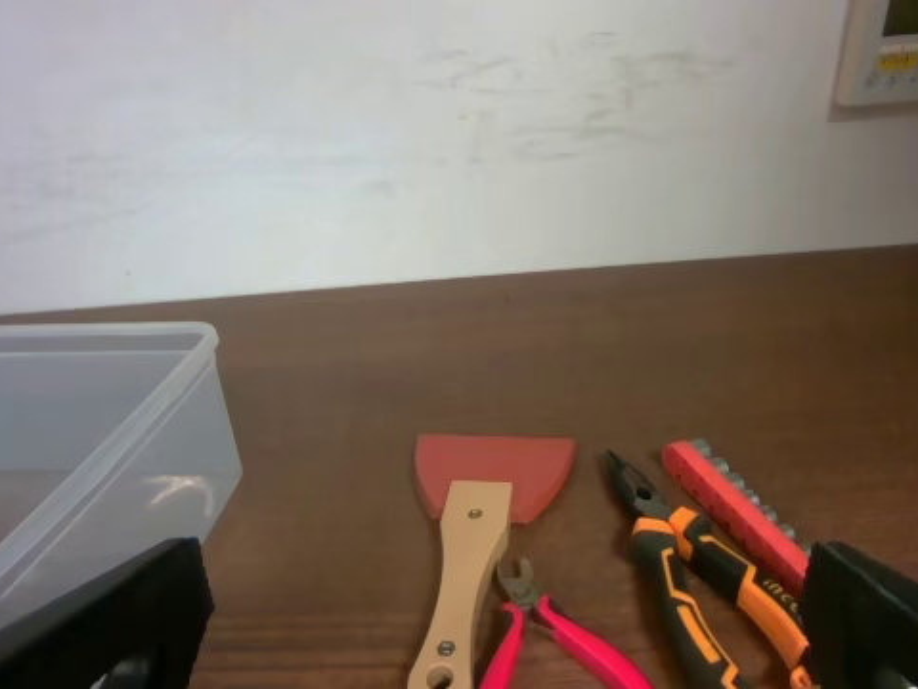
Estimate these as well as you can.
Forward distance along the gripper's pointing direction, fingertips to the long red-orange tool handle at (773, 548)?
0.149m
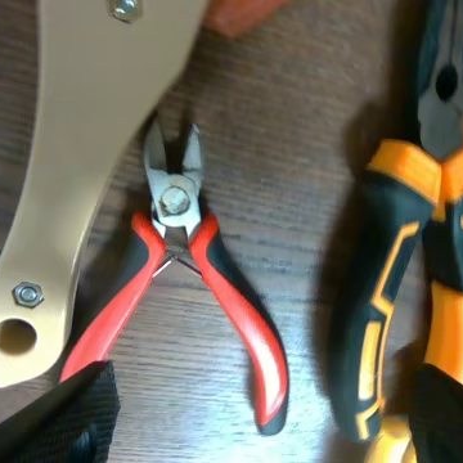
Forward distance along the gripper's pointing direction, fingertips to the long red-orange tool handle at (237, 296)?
0.036m
